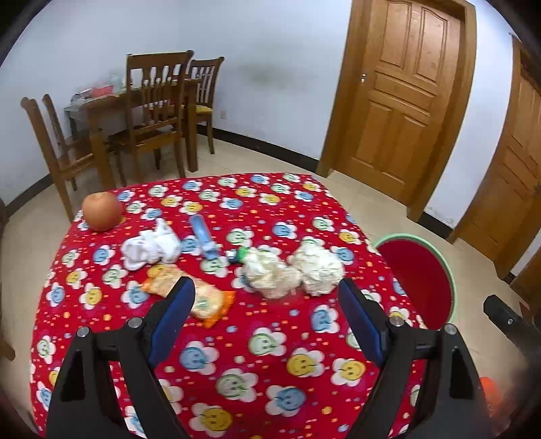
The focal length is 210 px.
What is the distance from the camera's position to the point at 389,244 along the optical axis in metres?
0.399

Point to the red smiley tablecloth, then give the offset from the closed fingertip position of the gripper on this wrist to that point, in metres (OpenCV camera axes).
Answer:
(271, 338), offset (0.003, 0.086, 0.066)

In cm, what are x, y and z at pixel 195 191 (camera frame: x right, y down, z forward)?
(-14.1, -6.1, 38.3)

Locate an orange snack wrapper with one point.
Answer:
[200,294]

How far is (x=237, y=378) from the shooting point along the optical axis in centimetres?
15.3

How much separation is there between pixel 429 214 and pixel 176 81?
203.0 centimetres

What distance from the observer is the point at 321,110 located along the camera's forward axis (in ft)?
4.720

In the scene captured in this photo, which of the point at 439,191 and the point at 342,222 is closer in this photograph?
the point at 342,222

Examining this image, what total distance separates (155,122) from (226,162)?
32.78 inches

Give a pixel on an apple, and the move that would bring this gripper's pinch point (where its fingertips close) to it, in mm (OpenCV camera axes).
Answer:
(101, 211), offset (-267, -54, 125)

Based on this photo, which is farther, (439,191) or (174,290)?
(439,191)

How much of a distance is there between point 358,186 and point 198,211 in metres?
1.653

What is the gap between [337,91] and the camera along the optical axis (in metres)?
1.267

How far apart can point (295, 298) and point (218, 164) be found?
1645mm

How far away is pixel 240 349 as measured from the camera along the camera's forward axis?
0.597ft

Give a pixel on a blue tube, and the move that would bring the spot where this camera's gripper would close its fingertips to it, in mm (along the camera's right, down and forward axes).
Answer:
(205, 236), offset (-89, -16, 155)

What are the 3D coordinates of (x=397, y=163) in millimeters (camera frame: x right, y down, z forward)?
(1109, -511, 1477)

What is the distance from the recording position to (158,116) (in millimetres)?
955

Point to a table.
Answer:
[107, 104]

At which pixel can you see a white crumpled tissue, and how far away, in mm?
(150,247), 231 mm

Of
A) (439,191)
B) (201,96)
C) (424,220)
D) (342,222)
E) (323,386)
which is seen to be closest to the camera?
(323,386)

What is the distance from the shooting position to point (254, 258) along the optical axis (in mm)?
231

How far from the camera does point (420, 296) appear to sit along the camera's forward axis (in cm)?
39.3
